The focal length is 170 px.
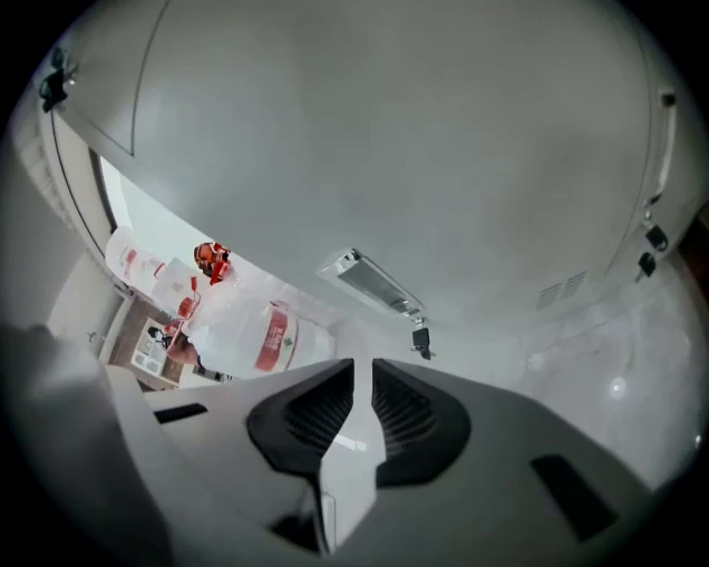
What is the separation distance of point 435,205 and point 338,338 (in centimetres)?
57.4

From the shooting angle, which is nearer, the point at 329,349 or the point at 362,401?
the point at 362,401

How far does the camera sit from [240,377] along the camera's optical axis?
43.1 centimetres

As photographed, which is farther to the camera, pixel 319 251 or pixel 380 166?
pixel 319 251

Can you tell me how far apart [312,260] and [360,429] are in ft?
1.520

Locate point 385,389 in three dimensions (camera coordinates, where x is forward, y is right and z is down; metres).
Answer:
(0.086, 0.017, 0.060)

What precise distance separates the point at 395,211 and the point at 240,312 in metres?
0.509

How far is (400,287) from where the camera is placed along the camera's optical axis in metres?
0.151

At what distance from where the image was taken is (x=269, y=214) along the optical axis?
10.1 centimetres

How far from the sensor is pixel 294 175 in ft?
0.260

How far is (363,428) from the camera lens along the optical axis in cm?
35.6

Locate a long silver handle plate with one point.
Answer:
(371, 284)

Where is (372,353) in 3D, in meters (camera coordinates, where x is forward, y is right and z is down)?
(0.453, 0.051, 0.198)

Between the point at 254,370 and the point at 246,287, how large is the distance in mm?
262

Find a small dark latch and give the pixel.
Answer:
(421, 339)

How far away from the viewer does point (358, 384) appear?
0.436 m

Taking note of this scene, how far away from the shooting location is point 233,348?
1.291 ft

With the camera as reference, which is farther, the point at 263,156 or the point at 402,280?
the point at 402,280

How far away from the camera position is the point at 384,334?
45.2 cm
